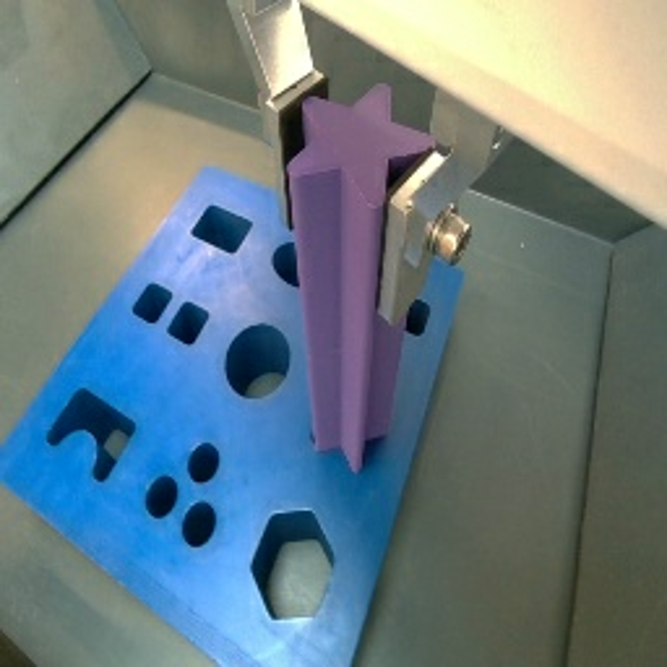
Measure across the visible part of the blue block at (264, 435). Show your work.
Actual size ≈ 22.7 cm
Endpoints: (71, 352), (399, 493)
Size in the image = sqrt((399 - 71)^2 + (493 - 352)^2) = 357 px
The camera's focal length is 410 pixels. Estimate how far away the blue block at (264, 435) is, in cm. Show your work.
Depth = focal length * actual size / size in the image = 410 * 22.7 / 357 = 26.1 cm
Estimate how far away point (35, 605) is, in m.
0.255
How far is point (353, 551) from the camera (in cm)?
21.4
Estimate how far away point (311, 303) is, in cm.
15.0
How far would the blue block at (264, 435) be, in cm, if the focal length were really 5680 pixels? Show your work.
Depth = focal length * actual size / size in the image = 5680 * 22.7 / 357 = 361.2 cm
